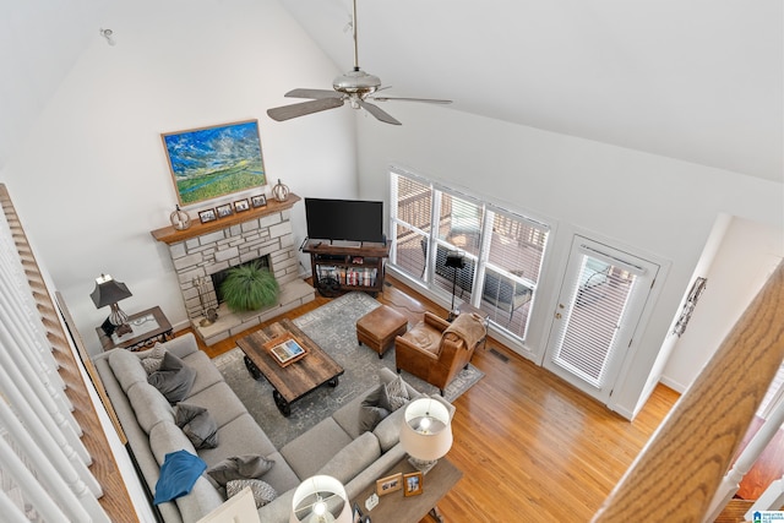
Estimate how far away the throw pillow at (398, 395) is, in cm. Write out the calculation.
Opposite edges: (393, 374), (402, 406)
Real size: about 30.7 cm
Size in pixels = sqrt((402 - 393)^2 + (406 - 374)^2) = 33 px
Focal length: about 430 px
Distance = focal length * real size / size in pixels = 430 * 30.7 / 33 = 400.0 cm
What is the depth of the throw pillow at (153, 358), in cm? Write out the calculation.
Opposite edges: (144, 368), (165, 348)
Real size: about 29.6 cm
Size in pixels = sqrt((165 - 144)^2 + (368 - 348)^2) = 29 px
Distance = focal length * real size / size in pixels = 430 * 29.6 / 29 = 438.9 cm
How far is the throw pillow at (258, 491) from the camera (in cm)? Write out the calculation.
Opposite edges: (226, 483), (275, 498)
Real size: about 37.2 cm
Size in pixels = sqrt((275 - 226)^2 + (498 - 483)^2) = 51 px
Distance = focal length * real size / size in pixels = 430 * 37.2 / 51 = 313.6 cm
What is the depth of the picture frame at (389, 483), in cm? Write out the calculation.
Opposite edges: (375, 489), (402, 480)
Real size: about 21.2 cm
Size in pixels = sqrt((402 - 375)^2 + (489 - 480)^2) = 28 px
Distance = focal length * real size / size in pixels = 430 * 21.2 / 28 = 325.6 cm
